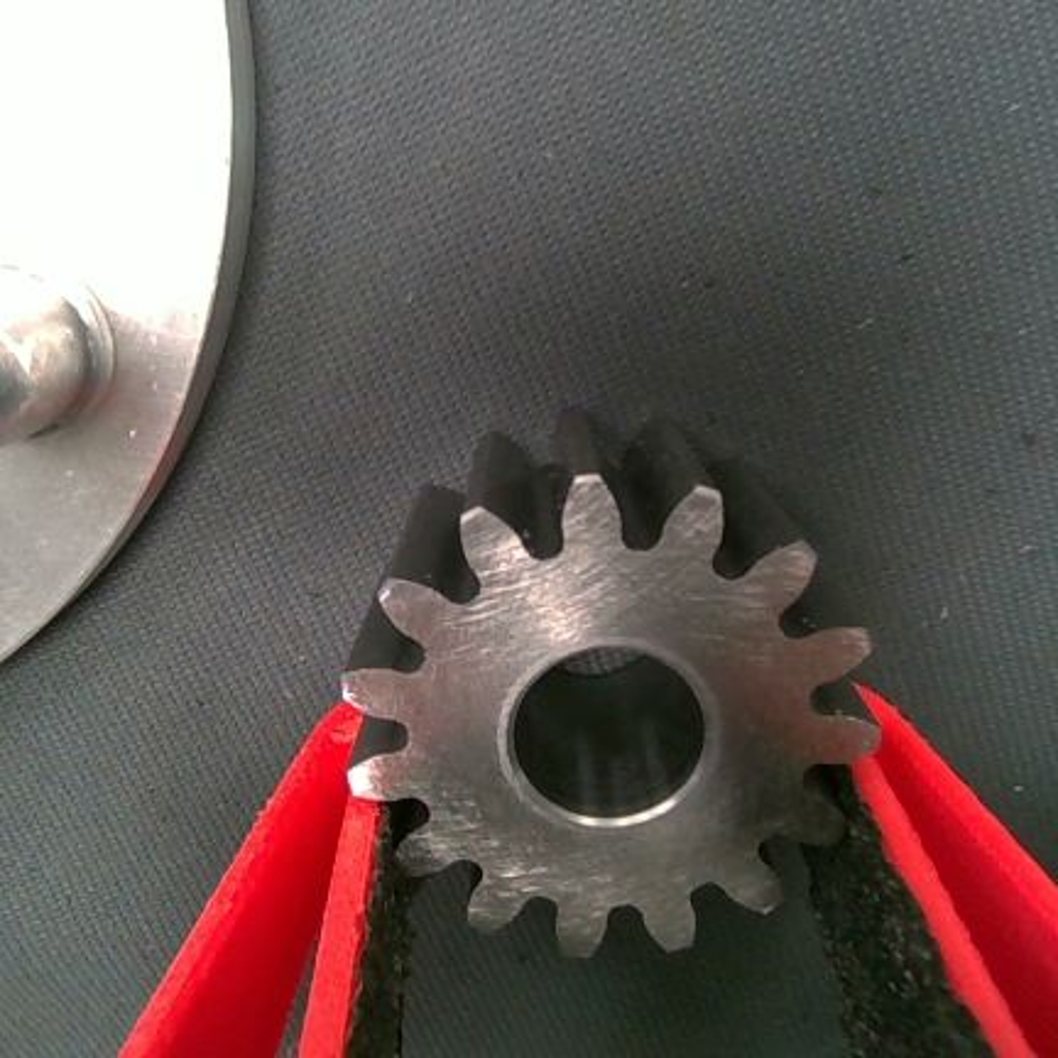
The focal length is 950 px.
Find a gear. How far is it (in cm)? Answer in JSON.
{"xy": [603, 709], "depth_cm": 8.6}
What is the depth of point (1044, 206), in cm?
8.5
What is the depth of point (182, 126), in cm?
8.0
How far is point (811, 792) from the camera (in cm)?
7.7
